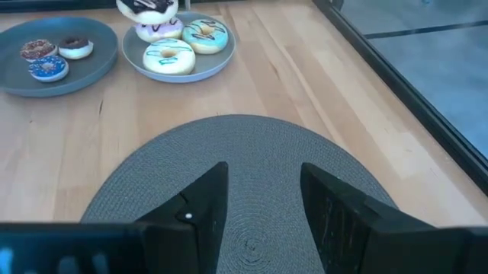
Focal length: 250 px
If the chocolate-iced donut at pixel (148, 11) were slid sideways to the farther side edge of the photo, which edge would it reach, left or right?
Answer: Right
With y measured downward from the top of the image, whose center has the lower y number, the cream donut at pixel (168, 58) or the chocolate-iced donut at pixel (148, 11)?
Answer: The chocolate-iced donut
